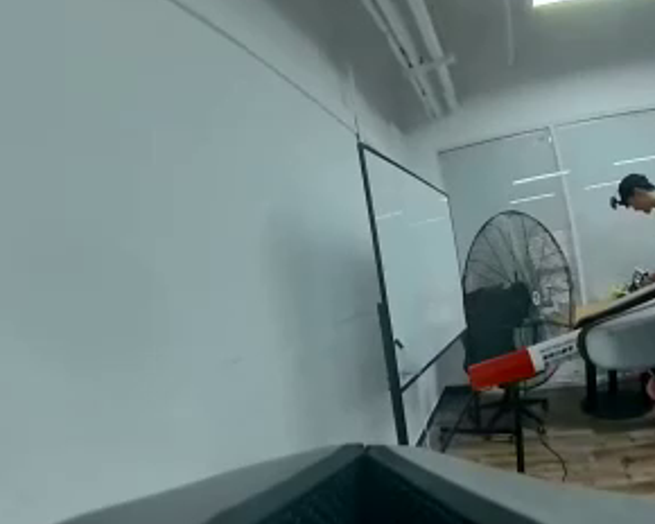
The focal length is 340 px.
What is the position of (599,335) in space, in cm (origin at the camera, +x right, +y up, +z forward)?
(14.1, -3.8, 14.3)

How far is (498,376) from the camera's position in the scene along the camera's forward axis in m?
0.180

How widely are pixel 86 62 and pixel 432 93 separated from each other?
2.674m

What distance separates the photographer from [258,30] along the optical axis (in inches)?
50.36

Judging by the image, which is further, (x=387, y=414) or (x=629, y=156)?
(x=629, y=156)

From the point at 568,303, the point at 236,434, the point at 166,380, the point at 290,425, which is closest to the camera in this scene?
the point at 166,380

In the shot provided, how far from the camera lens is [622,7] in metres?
2.085

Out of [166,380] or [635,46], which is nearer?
[166,380]

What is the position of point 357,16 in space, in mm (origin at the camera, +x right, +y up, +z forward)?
(221, 2060, 2504)

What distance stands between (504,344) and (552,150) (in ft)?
5.823

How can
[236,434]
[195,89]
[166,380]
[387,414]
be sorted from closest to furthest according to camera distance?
[166,380], [236,434], [195,89], [387,414]

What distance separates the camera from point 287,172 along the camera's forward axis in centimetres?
128.8

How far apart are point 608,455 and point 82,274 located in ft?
7.881

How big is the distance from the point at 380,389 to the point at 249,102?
145.1 cm

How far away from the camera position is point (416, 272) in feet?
4.571

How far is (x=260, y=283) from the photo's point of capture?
1.046 m

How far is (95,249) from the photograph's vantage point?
2.017 ft

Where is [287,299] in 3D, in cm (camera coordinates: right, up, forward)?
(-13.5, -12.6, 114.7)

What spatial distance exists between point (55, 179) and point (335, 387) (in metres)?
1.133

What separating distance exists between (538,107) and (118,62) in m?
3.184

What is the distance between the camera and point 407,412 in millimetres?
1970

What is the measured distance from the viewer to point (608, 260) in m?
2.323

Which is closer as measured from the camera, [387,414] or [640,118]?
[387,414]
